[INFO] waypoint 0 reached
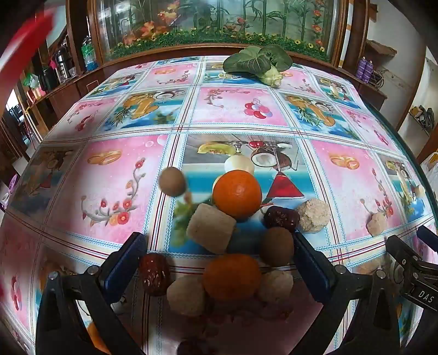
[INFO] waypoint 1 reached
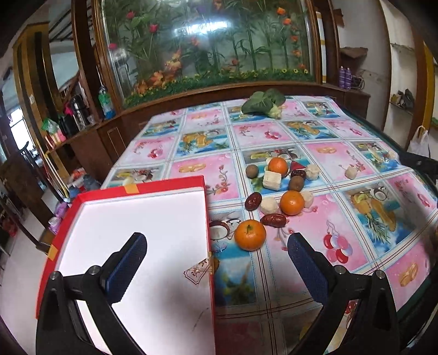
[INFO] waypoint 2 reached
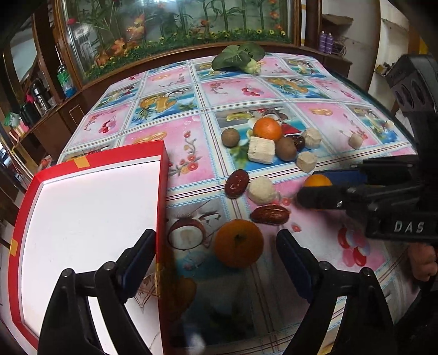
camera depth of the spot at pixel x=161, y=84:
364 mm
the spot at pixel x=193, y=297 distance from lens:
106 mm
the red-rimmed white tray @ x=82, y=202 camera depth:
155 mm
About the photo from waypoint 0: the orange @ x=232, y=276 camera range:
76 mm
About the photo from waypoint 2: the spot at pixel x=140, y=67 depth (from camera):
881 mm
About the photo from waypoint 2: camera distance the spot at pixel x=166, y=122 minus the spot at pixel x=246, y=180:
93 mm
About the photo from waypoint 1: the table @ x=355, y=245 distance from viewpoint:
148 mm
